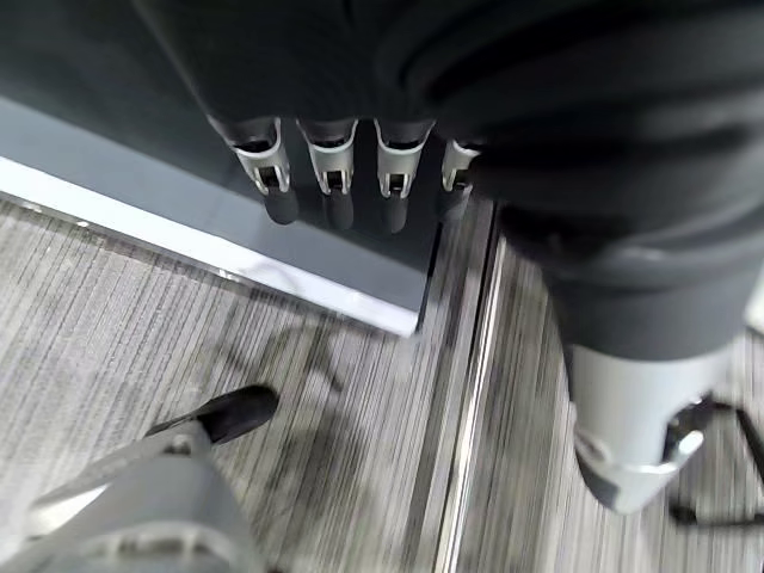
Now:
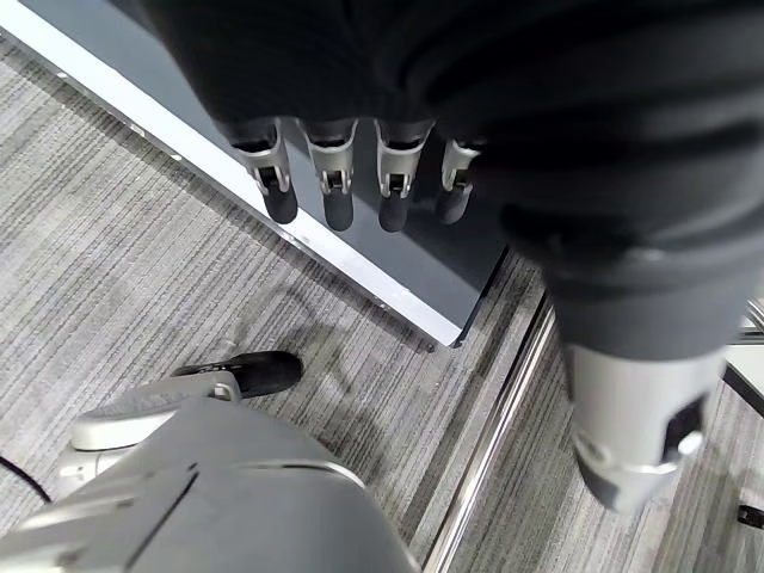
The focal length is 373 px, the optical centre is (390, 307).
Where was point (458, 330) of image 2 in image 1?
[416, 313]
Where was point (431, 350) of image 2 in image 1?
[396, 340]
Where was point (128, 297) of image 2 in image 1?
[74, 375]
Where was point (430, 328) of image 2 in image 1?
[389, 322]
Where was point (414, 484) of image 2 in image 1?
[413, 469]
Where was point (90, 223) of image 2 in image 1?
[11, 310]
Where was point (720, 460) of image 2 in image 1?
hidden
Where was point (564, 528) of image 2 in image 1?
[558, 464]
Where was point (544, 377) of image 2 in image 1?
[507, 334]
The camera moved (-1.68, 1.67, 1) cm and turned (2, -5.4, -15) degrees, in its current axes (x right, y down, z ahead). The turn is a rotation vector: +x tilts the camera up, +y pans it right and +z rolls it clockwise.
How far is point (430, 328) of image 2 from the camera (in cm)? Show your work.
In image 1: (389, 322)
Lens distortion: small
Without the rotation = (389, 322) rotated by (-2, 5.4, 15) degrees = (418, 339)
Disparity in x = 418 - 430 = -12 px
Pixels from centre = 418 - 390 = 28 px
Depth = (focal length * move right - pixels from centre * move ahead) / disparity = (373 * (-1.68) - 28 * 1) / (-12) = (-626.64 - 28) / (-12) = -654.64 / (-12) = 54.6 cm
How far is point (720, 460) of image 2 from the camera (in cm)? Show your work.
In image 1: hidden, so can't triangulate
Depth by eye: about 91.6 cm
